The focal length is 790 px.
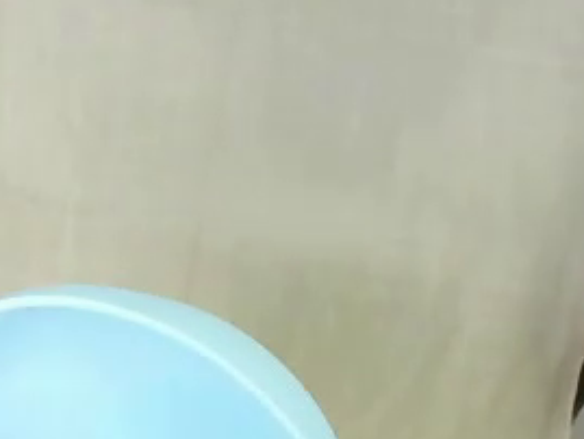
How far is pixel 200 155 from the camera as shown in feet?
1.326

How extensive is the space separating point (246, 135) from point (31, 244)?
136 mm

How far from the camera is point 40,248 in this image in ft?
1.395

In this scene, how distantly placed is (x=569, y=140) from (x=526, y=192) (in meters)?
0.033

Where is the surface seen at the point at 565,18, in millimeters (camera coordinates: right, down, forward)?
(127, -98, 351)

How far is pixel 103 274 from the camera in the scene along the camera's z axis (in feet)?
1.361

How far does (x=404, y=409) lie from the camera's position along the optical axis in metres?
0.369

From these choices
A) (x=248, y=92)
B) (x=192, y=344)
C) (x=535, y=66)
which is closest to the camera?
(x=192, y=344)

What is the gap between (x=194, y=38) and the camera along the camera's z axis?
15.98 inches

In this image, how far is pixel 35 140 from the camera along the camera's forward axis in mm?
427

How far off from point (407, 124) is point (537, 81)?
0.217 ft

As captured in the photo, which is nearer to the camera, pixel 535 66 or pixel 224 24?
pixel 535 66

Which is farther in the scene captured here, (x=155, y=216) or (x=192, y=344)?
(x=155, y=216)

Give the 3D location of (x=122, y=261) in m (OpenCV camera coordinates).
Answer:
(-0.089, 0.021, 0.412)

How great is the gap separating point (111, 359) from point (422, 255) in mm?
239

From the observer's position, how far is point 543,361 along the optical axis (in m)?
0.355

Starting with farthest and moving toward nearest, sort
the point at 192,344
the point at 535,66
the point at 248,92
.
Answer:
the point at 248,92
the point at 535,66
the point at 192,344

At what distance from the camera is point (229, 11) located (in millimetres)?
402

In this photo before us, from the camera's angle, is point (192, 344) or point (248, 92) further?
point (248, 92)

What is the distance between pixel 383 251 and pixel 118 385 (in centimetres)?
23.5

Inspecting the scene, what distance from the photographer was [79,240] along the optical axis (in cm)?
41.9

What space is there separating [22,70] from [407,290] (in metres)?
0.246

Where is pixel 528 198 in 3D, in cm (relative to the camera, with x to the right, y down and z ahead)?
(11.1, -1.1, 36.2)
